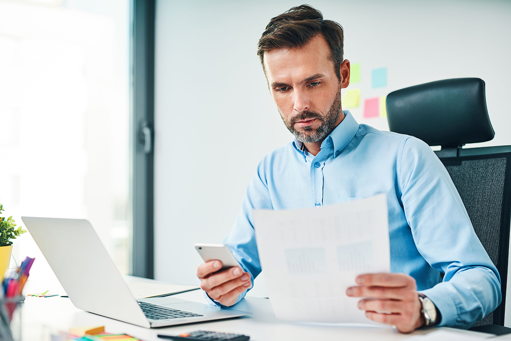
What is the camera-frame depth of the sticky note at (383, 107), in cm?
172.8
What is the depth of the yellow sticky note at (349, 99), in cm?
182.2
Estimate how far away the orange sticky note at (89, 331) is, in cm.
66.5
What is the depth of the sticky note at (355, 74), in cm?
182.1
